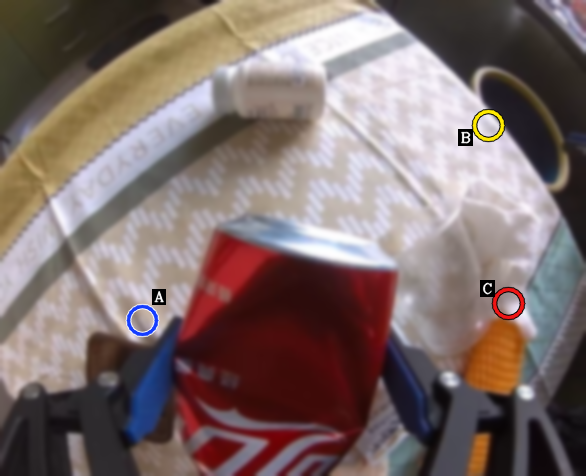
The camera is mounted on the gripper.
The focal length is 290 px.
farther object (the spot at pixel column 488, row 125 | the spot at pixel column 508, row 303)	The spot at pixel column 488, row 125.
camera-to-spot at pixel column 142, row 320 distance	181 mm.
